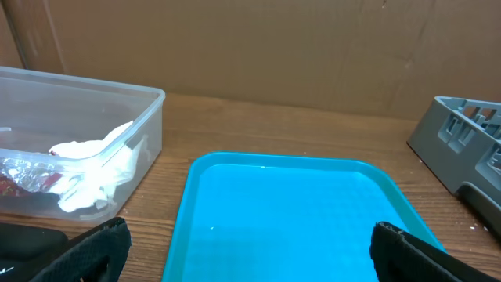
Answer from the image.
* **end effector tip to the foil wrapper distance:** 27.3 centimeters
